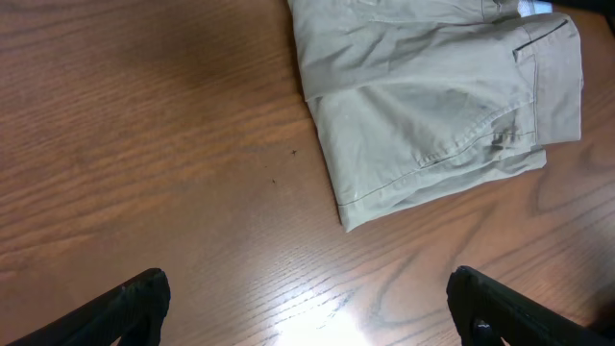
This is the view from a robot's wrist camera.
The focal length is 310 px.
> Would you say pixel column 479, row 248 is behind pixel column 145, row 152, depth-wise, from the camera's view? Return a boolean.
True
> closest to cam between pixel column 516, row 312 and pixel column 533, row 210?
Going with pixel column 516, row 312.
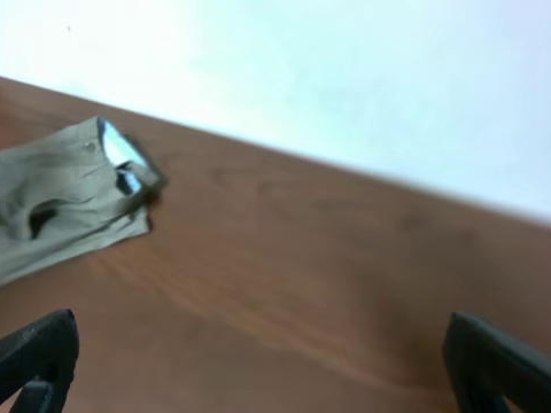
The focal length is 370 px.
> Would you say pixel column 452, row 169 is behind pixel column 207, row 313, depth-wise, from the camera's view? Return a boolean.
True
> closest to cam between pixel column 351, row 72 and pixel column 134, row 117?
Going with pixel column 351, row 72.
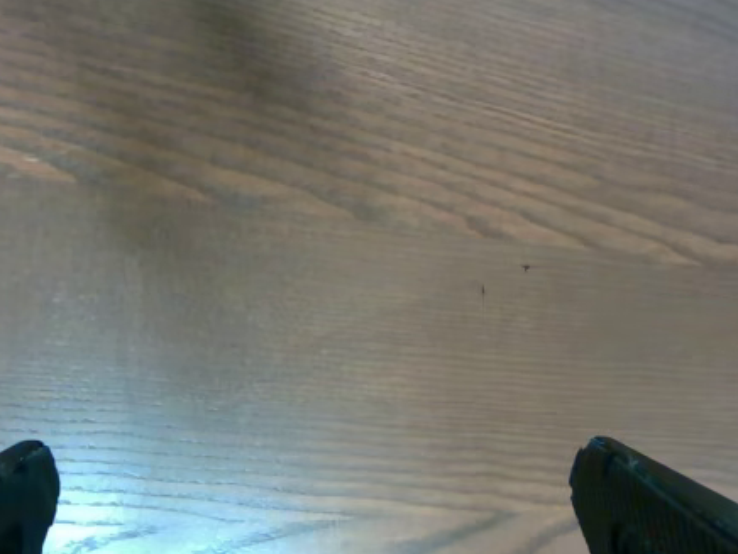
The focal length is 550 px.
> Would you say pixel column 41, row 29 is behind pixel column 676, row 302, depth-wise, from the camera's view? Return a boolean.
False
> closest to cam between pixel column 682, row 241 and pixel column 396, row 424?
Going with pixel column 396, row 424.
